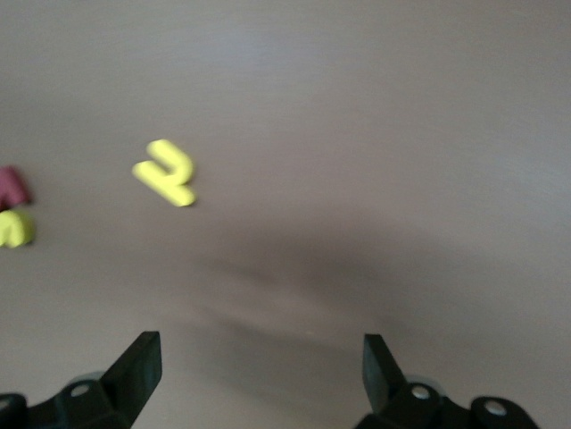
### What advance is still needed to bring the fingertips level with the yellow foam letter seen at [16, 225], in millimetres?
approximately 34 millimetres

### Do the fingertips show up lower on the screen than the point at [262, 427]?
no

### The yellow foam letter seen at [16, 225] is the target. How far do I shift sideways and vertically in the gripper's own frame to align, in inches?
left: 5.5 inches; up: 2.0 inches

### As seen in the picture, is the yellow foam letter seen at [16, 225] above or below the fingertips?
above

